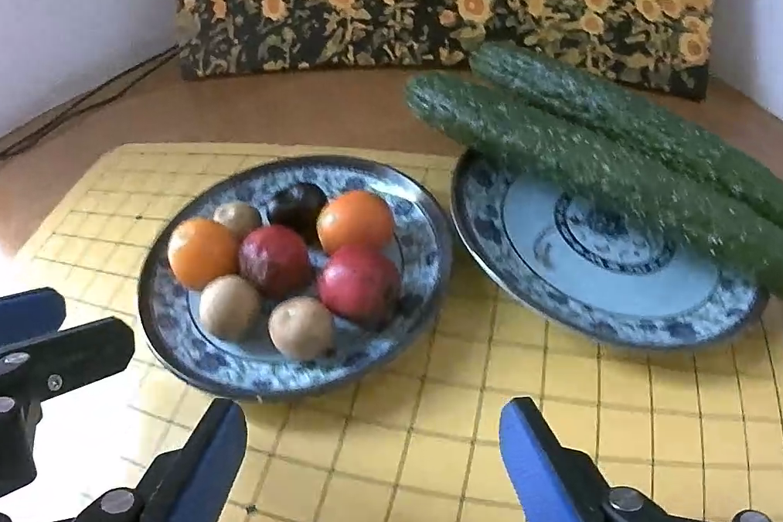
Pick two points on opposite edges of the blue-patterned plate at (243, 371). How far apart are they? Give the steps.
True size ≈ 14.2 cm
Edge pixels: (146, 333), (447, 220)
Apparent size = √((447 - 146)² + (333 - 220)²) = 322 px
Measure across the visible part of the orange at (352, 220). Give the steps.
True size ≈ 3.2 cm
Edge pixels: (317, 225), (392, 216)
Apparent size = √((392 - 317)² + (225 - 216)²) = 76 px
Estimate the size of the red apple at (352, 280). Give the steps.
True size ≈ 3.0 cm
Edge pixels: (324, 268), (397, 301)
Apparent size = √((397 - 324)² + (301 - 268)²) = 80 px
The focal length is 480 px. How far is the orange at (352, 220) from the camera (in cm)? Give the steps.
Depth = focal length · true size / apparent size = 480 · 3.2 / 76 = 20.2 cm
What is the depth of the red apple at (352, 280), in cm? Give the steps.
Depth = focal length · true size / apparent size = 480 · 3.0 / 80 = 18.0 cm
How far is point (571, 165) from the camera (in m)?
0.195
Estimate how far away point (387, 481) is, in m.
0.153
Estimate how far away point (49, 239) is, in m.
0.260
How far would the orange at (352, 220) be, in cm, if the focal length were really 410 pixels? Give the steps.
Depth = focal length · true size / apparent size = 410 · 3.2 / 76 = 17.3 cm
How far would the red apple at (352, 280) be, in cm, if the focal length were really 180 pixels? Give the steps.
Depth = focal length · true size / apparent size = 180 · 3.0 / 80 = 6.8 cm
